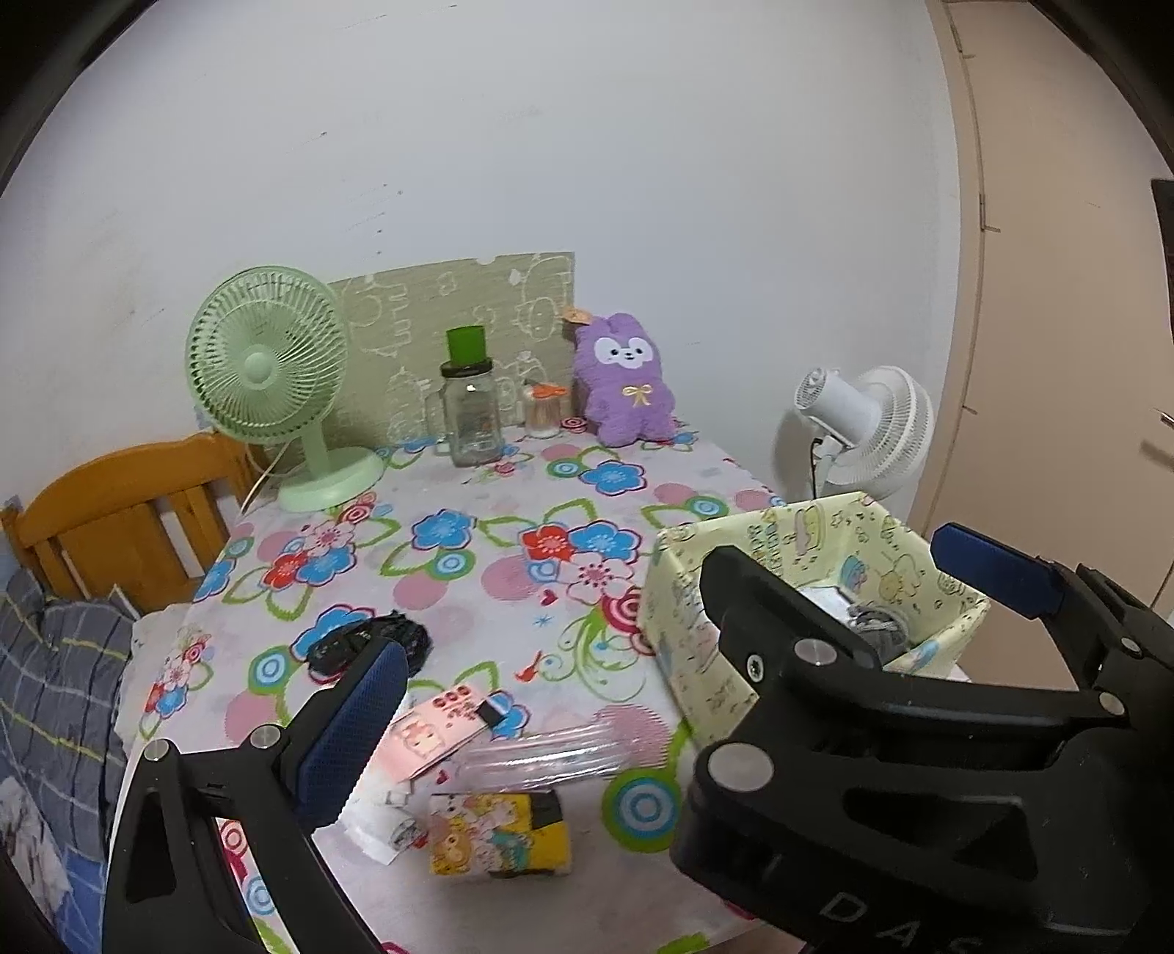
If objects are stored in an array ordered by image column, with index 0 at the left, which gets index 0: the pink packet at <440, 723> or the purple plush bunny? The pink packet
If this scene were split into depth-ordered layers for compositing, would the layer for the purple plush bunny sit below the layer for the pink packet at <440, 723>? Yes
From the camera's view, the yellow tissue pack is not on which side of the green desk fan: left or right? Left
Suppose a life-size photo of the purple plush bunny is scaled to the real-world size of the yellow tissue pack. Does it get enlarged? No
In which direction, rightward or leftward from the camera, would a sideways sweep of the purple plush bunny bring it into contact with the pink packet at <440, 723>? Leftward
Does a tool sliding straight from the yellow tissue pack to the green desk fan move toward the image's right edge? No
